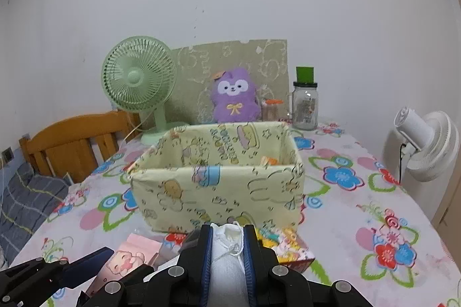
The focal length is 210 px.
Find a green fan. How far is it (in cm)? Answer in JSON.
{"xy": [140, 67], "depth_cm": 42.6}
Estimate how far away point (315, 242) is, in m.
0.221
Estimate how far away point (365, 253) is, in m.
0.191
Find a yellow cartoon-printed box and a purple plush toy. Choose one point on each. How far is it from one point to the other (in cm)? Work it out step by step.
Yellow cartoon-printed box: pixel (201, 174), depth ≈ 19.9 cm
Purple plush toy: pixel (232, 91), depth ≈ 55.8 cm
Difference across the image ≈ 25.3 cm
Depth difference = 55.8 − 19.9 = 35.9 cm
Straight-line distance = √(difference across the image² + depth difference²) = √(25.3² + 35.9²) = 43.9 cm
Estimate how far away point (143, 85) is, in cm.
45.0
